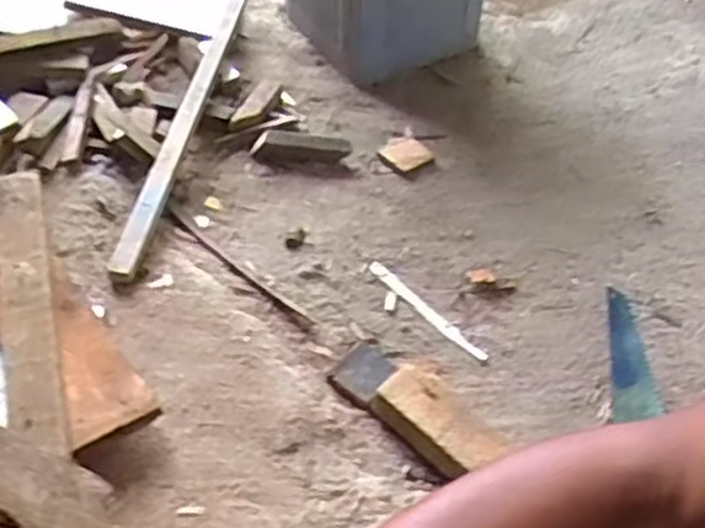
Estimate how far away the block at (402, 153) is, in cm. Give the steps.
Opposite edges: (377, 155), (434, 155)
Physical size: about 7.4 cm
Size in the image = 434 - 377 = 57 px
Focal length: about 840 px
Distance = focal length * physical size / size in the image = 840 * 7.4 / 57 = 109.1 cm
